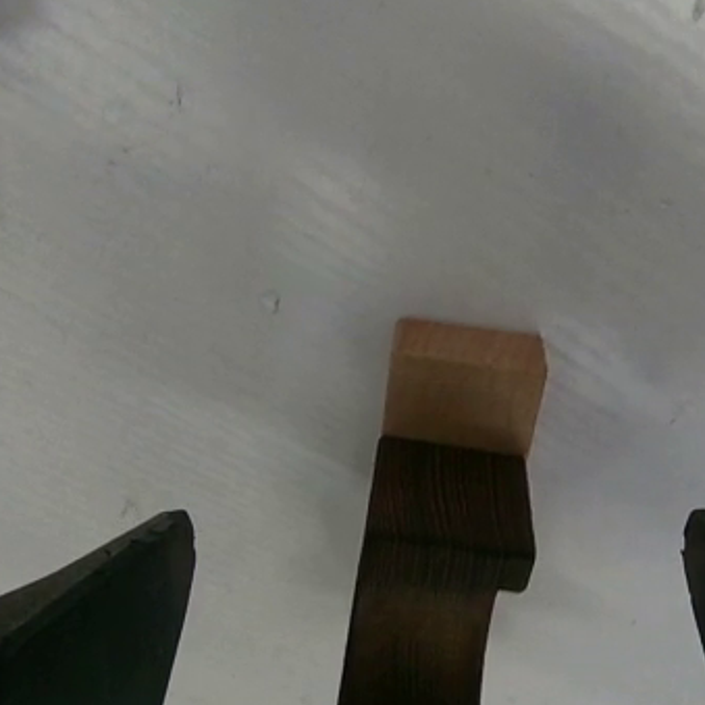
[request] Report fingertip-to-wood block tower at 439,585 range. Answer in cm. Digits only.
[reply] 1.4
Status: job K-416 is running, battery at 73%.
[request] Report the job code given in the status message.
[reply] The job code is K-416.
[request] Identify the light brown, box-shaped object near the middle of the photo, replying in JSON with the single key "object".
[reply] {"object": "block"}
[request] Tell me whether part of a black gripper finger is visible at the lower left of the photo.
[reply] Yes, part of a black gripper finger is visible at the lower left.
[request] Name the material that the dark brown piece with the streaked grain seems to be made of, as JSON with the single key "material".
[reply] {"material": "wood"}
